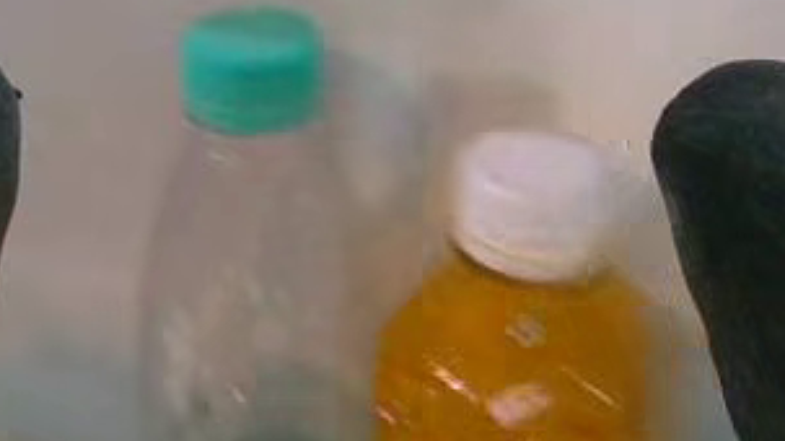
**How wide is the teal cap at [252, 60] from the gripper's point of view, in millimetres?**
29

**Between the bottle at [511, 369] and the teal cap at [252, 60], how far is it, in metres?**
0.077

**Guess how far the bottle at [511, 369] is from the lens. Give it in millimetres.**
198

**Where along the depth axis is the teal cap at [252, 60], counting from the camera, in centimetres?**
21.2

